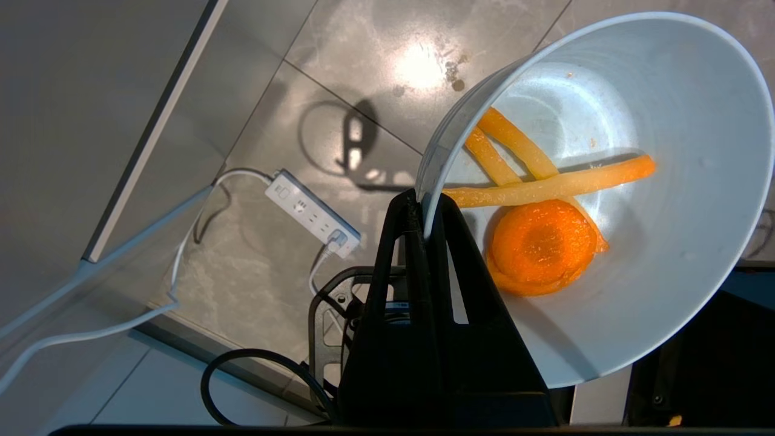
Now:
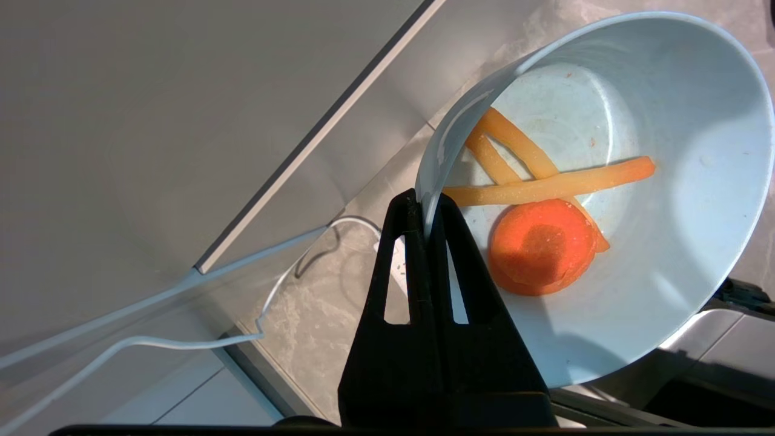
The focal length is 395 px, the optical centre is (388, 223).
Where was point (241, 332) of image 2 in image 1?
[154, 309]
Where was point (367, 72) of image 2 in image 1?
[200, 30]
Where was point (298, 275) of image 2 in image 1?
[197, 240]
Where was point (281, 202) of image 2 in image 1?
[154, 173]
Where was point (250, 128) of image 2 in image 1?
[96, 111]
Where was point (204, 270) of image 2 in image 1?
[95, 258]
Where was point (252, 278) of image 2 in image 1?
[150, 254]
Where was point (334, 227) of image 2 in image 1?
[220, 185]
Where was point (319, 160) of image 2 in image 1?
[180, 123]
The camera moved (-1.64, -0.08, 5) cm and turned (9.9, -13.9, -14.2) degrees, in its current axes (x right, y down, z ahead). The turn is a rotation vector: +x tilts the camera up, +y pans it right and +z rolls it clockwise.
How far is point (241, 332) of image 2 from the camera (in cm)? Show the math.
Match in image 1: (154, 309)
Lens distortion: small
Corrected for the turn = (154, 309) rotated by (-9.9, 13.9, 14.2) degrees = (242, 324)
Parallax in y = 324 - 332 = -8 px, too small to triangulate
Depth ≈ 90.6 cm
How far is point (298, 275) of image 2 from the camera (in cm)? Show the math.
Match in image 1: (197, 240)
Lens distortion: small
Corrected for the turn = (197, 240) rotated by (-9.9, 13.9, 14.2) degrees = (296, 272)
Parallax in y = 272 - 275 = -3 px, too small to triangulate
Depth ≈ 84.8 cm
